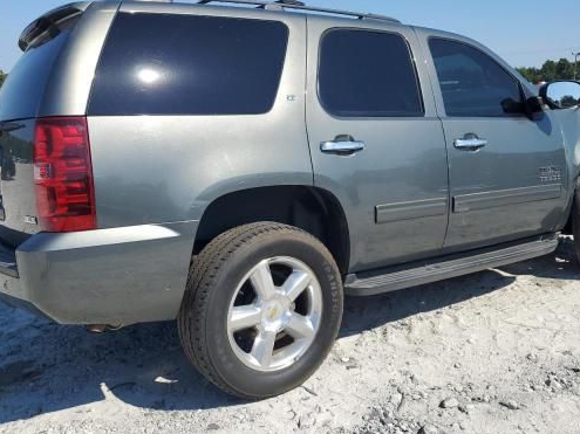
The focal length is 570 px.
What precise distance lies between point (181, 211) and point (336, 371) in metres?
1.24

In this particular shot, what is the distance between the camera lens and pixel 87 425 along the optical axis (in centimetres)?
266

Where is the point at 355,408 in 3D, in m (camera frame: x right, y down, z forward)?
(0.30, 0.89, 2.66)

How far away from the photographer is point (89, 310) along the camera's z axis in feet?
8.02

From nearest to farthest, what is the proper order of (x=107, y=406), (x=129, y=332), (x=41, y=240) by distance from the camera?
(x=41, y=240), (x=107, y=406), (x=129, y=332)

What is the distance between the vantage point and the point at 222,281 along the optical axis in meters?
2.55

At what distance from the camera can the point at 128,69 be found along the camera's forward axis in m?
2.46

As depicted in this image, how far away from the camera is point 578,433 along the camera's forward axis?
2.35 m

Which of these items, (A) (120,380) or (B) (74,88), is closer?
(B) (74,88)

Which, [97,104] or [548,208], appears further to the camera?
[548,208]

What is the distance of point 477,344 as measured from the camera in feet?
10.8

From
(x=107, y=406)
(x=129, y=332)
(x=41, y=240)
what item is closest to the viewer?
(x=41, y=240)

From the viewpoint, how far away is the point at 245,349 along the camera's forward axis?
2896 mm

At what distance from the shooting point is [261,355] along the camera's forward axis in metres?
2.74

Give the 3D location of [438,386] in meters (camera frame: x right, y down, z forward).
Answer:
(0.73, 0.84, 2.82)

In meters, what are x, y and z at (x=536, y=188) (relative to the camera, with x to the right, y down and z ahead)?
(1.65, -0.19, 3.78)

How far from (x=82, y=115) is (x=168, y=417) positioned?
1406 mm

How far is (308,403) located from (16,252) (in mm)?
1461

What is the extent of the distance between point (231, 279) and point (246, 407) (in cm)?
64

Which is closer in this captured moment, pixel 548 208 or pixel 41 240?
pixel 41 240

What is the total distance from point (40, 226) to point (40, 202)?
10 cm

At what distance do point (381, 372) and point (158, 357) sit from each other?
1.27 m

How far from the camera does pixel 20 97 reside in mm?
2747
